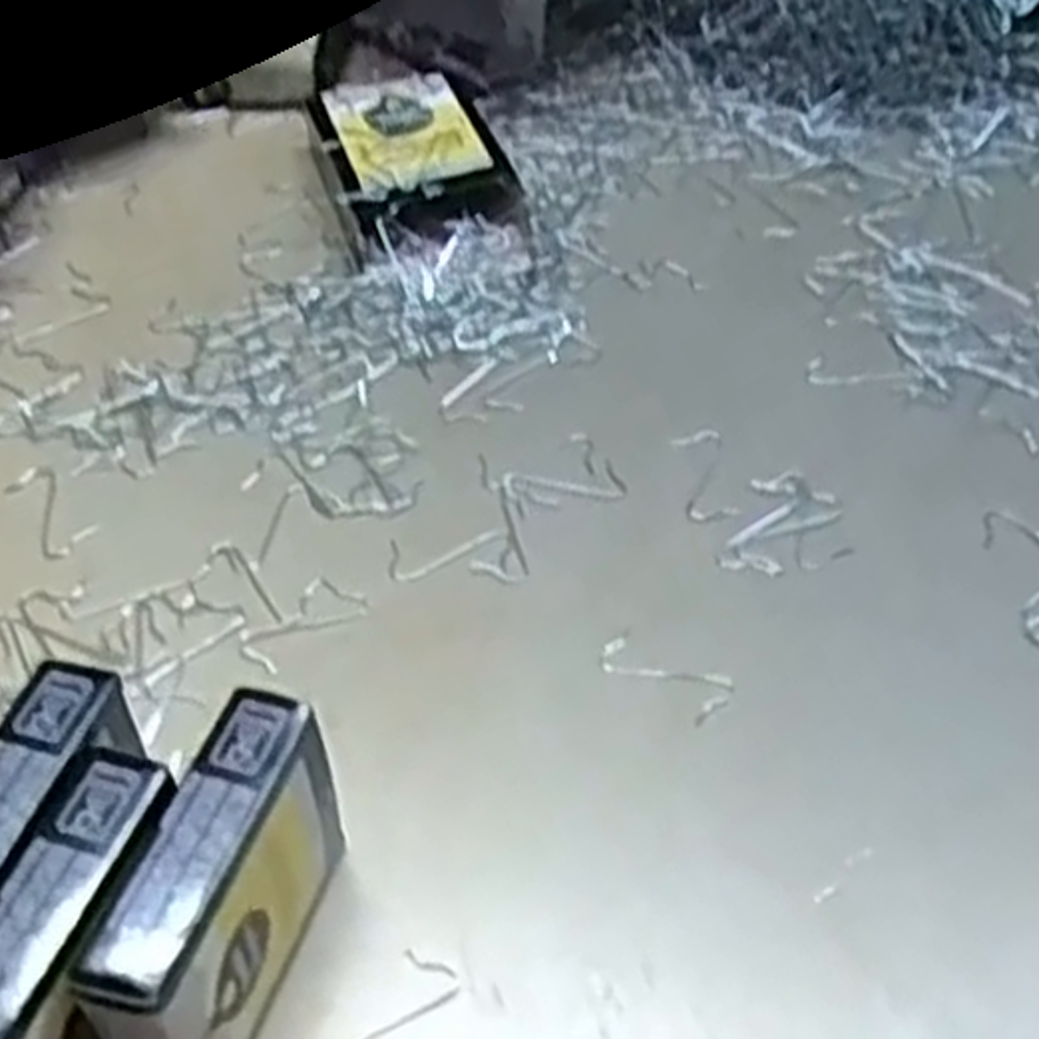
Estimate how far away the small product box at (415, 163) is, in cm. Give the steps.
Edges: (324, 184), (495, 135)
Actual size ≈ 6.1 cm
Size in pixels = √((495 - 324)² + (184 - 135)²) = 178 px
Focal length ≈ 1540 px
Depth = focal length · actual size / size in pixels = 1540 · 6.1 / 178 = 52.8 cm
